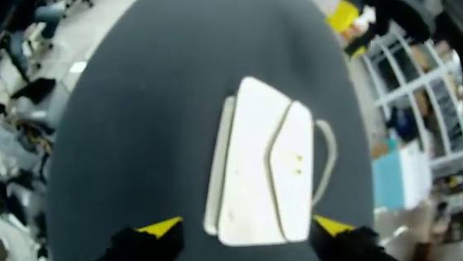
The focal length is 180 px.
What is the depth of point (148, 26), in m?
0.239
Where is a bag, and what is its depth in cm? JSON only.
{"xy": [263, 173], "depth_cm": 19.7}
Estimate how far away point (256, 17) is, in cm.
36.7
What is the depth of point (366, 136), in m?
0.434
